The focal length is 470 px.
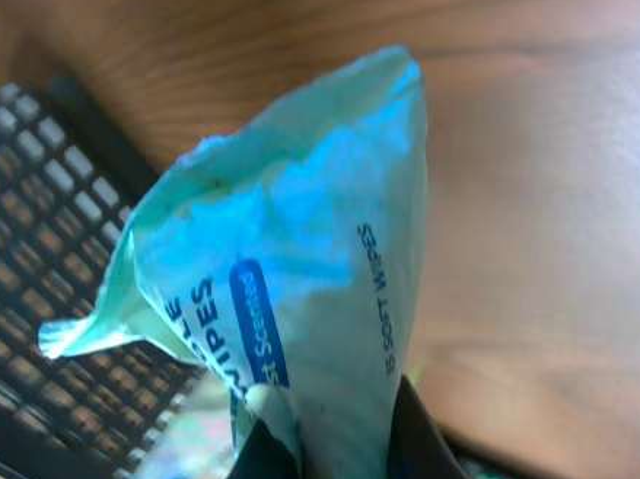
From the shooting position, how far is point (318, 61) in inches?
9.09

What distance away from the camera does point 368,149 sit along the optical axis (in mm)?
90

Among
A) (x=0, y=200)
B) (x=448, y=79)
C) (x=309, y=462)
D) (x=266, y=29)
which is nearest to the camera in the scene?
(x=309, y=462)

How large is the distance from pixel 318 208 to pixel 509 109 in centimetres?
13.4

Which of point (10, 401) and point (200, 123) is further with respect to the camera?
point (10, 401)

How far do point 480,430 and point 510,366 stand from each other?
0.154 meters

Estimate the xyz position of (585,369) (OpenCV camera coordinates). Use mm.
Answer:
(158, 77, 276)

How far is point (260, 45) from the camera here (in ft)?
0.816

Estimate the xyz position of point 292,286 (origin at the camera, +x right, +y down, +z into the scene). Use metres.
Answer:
(-0.005, 0.008, 0.078)

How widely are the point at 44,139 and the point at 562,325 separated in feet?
1.423

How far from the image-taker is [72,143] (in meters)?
0.436

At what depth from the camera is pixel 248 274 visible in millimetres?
80

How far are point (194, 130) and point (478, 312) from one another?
0.803ft

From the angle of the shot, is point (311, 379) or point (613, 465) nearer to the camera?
point (311, 379)

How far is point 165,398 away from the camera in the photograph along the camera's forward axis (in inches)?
19.00

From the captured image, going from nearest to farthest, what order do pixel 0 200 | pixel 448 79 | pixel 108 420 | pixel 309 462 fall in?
pixel 309 462
pixel 448 79
pixel 0 200
pixel 108 420

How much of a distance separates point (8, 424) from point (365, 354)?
1.435ft

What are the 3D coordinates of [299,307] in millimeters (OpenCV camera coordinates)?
(-3, 11, 77)

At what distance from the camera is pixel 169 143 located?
1.347ft

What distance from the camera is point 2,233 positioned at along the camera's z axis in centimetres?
39.5

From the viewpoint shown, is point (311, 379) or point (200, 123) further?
point (200, 123)

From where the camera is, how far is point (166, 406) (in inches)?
19.00

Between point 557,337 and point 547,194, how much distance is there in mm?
109
